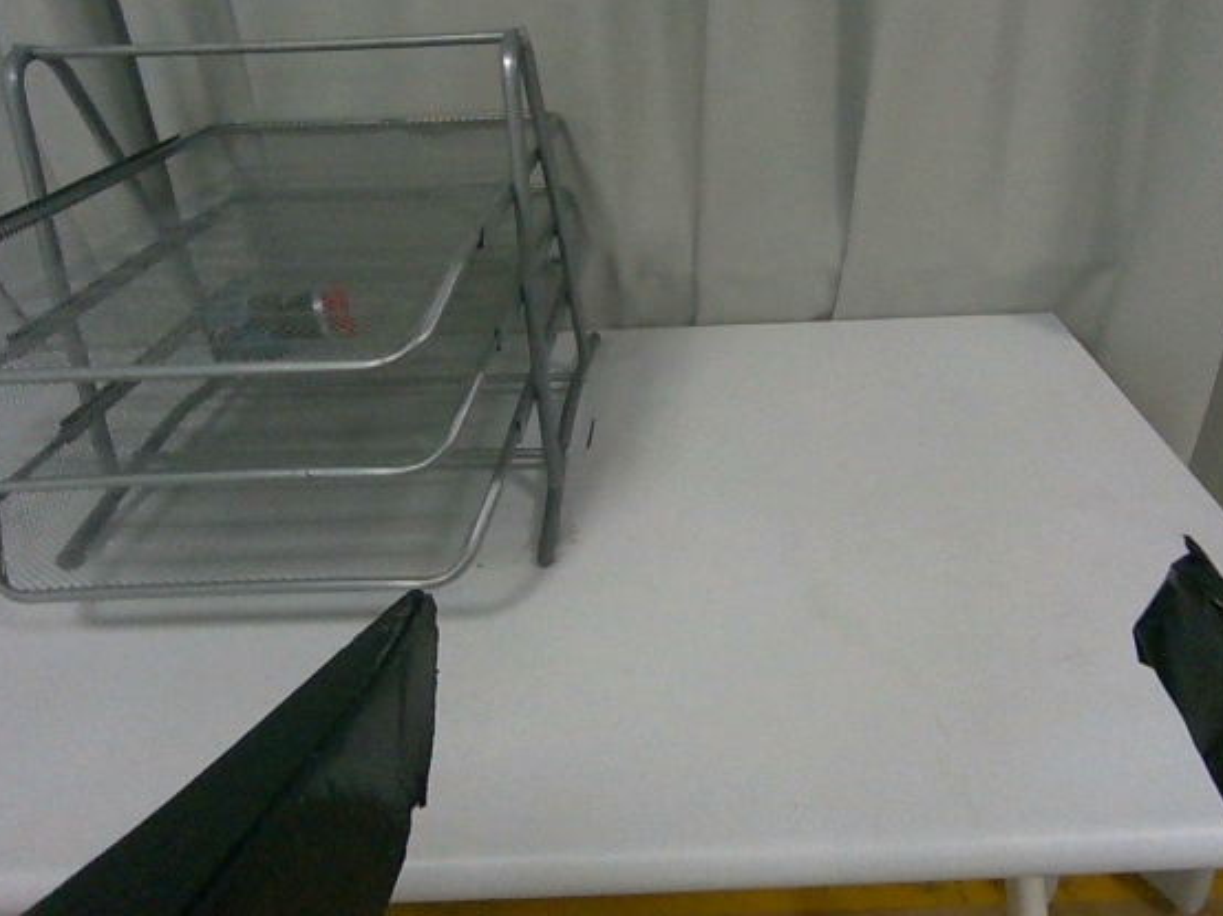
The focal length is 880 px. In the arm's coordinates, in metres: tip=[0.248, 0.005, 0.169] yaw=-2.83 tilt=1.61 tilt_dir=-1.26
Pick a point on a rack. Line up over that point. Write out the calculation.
Rack: pixel (358, 358)
Where the gripper would land: below the picture
Gap right in the picture ≈ -0.155 m
Gap up in the picture ≈ 0.268 m
Picture right, in the arm's axes = (cos(yaw), sin(yaw)) = (cos(-2.83), sin(-2.83)) = (-0.952, -0.307)
Picture up, in the arm's axes = (-sin(yaw), cos(yaw)) = (0.307, -0.952)
Move = gap right × picture right + gap up × picture up = -0.155 × (-0.952, -0.307) + 0.268 × (0.307, -0.952) = (0.230, -0.208) m
New position = tip + move = (0.248, 0.005) + (0.230, -0.208) = (0.478, -0.203) m
Distance to move = √(0.230² + (-0.208)²) = 0.310 m
Lined up to begin with (within 0.02 m)? 0.310 ≥ 0.02, so no
